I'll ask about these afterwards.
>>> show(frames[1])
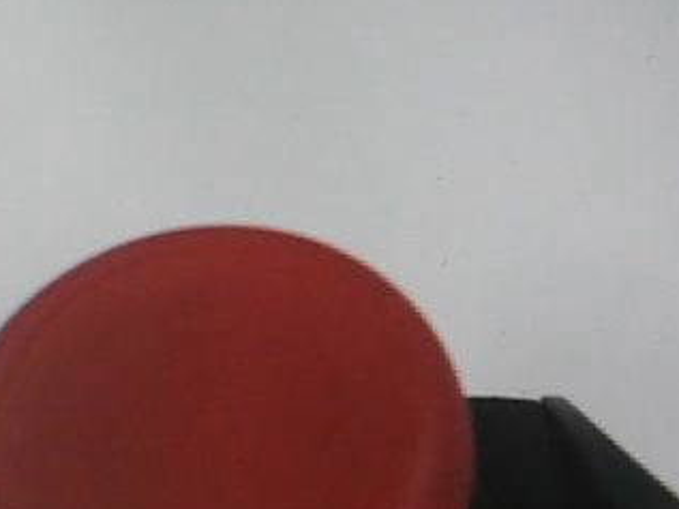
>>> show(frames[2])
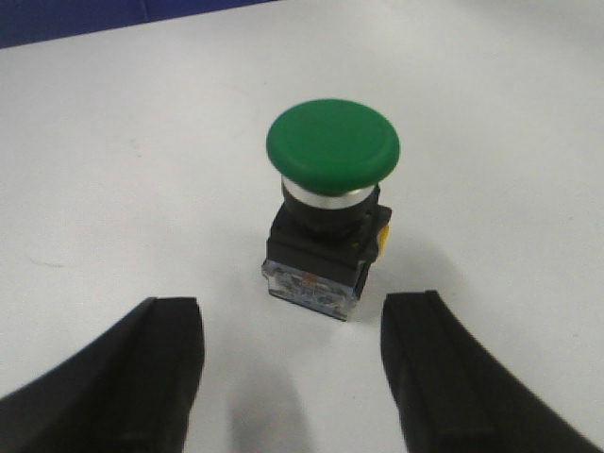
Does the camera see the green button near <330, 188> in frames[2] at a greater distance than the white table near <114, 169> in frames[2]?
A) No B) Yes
A
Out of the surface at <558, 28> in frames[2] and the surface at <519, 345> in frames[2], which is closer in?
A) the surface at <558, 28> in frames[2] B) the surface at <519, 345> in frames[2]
B
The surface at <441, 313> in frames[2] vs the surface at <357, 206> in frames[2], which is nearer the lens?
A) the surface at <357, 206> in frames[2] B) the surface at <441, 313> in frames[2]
B
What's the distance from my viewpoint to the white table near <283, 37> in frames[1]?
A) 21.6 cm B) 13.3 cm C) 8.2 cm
A
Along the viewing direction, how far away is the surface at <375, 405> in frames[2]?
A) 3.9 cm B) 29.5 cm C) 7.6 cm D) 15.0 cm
D
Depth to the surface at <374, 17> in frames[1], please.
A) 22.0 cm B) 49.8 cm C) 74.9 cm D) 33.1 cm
A
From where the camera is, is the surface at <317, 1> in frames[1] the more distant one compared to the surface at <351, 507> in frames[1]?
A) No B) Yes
B
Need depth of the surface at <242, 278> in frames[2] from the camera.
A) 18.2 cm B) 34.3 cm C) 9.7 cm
A
